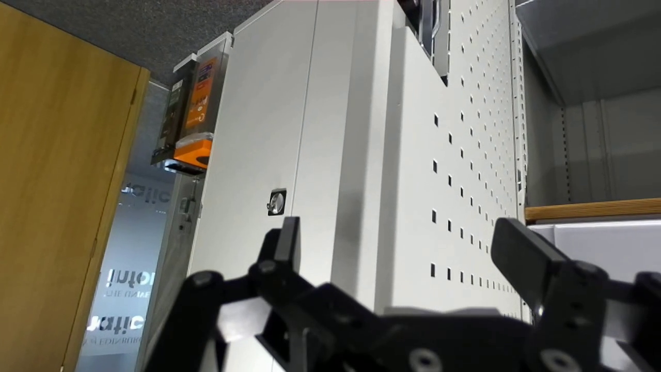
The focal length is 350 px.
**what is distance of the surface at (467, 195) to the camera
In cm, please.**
~34 cm.

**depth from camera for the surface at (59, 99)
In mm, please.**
~1985 mm.

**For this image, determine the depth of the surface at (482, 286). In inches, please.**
~15 in.

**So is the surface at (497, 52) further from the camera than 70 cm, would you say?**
No.

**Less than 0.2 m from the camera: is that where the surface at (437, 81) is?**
No.

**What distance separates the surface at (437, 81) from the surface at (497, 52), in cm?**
~38 cm.

